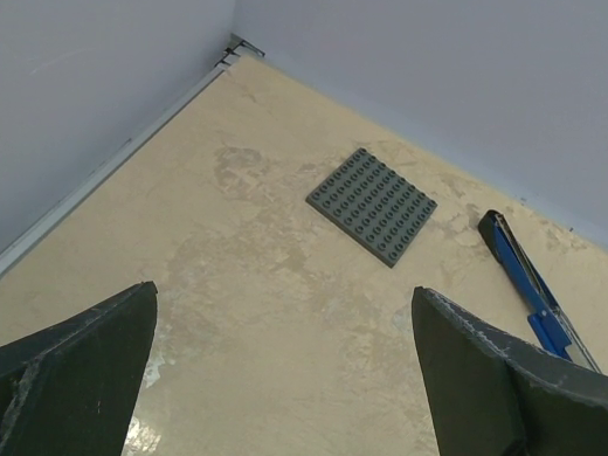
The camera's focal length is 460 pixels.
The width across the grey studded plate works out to 125mm.
